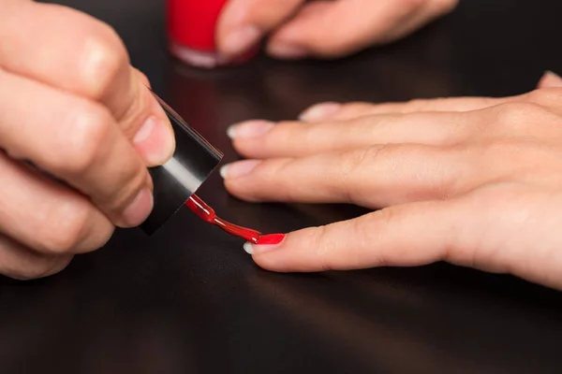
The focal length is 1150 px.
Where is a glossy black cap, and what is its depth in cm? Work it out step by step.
Location: (180, 171)
Edge pixels: (152, 233), (195, 132)
Size in the image = √((195 - 152)² + (233 - 132)²) = 110 px
True size ≈ 2.5 cm
Distance from the camera = focal length · true size / size in the image = 1150 · 2.5 / 110 = 26.1 cm
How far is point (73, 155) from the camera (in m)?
0.235
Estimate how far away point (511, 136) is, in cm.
29.5
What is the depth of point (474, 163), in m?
0.288
